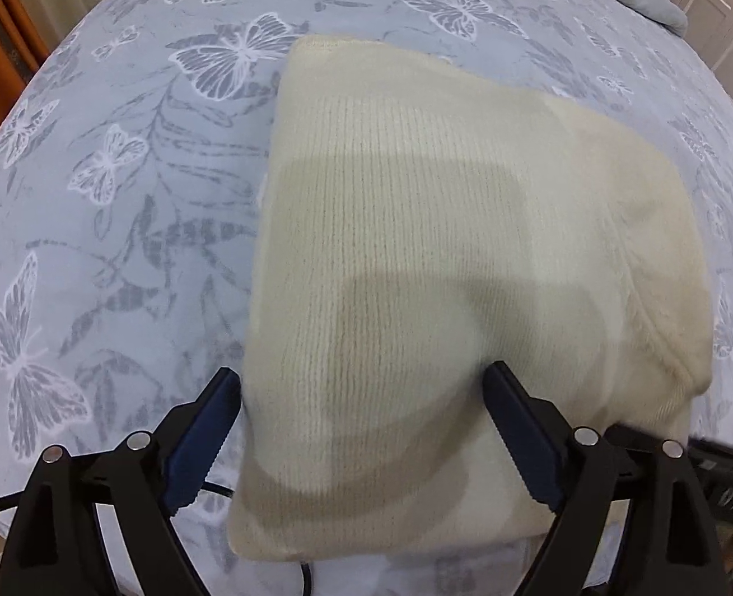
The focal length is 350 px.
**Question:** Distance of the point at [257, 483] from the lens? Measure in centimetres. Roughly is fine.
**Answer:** 10 centimetres.

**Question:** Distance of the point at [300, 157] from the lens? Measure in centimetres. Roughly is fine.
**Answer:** 11 centimetres.

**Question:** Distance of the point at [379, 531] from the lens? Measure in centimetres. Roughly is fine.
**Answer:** 10 centimetres.

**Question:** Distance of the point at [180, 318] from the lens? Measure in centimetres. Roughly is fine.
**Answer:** 16 centimetres.

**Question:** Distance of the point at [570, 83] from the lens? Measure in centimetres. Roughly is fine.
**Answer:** 26 centimetres.

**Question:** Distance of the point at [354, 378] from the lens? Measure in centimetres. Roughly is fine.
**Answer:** 10 centimetres.

